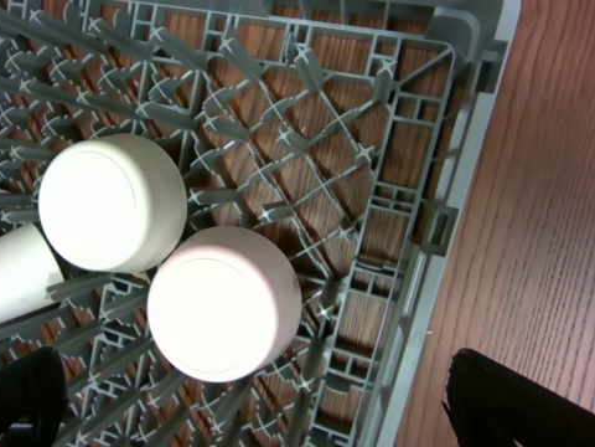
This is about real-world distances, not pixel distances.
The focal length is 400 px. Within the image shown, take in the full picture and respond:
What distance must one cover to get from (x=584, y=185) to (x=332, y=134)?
191mm

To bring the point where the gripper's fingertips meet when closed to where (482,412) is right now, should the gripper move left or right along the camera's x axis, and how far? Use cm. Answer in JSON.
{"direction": "right", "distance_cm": 4.8}

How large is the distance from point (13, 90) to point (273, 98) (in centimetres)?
22.9

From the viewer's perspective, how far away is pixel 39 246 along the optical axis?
317 millimetres

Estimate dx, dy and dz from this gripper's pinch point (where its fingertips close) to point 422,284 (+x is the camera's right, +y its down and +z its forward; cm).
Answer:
(8.4, 0.2, 15.4)

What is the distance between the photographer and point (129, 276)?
0.374 meters

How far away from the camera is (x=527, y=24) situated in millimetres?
318

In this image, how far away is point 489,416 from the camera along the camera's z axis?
8.4cm

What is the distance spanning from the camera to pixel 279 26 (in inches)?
13.47

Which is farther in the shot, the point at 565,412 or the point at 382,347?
the point at 382,347

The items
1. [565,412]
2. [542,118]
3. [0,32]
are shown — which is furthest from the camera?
[0,32]

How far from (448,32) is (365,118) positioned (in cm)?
8.3

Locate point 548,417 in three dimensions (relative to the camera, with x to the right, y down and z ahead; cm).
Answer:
(4.0, 3.1, 6.9)

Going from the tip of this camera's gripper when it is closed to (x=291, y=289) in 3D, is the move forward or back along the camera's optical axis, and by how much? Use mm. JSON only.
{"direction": "forward", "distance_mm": 206}

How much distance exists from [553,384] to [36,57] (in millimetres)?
538

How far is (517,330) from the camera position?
1.104 ft

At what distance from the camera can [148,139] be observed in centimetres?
32.3

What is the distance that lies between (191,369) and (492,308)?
24.0 cm

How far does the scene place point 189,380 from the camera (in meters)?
0.382

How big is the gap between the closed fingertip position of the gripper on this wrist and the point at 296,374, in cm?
27.9

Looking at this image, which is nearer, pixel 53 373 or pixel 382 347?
pixel 53 373

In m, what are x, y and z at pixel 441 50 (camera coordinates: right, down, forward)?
(0.110, -0.134, 0.322)

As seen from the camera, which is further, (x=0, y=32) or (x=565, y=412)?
(x=0, y=32)

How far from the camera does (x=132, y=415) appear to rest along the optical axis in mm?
382

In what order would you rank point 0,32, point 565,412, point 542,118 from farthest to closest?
point 0,32
point 542,118
point 565,412

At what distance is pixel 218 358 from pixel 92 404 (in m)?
0.215

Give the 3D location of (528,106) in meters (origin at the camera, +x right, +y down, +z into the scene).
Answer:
(0.174, -0.089, 0.323)
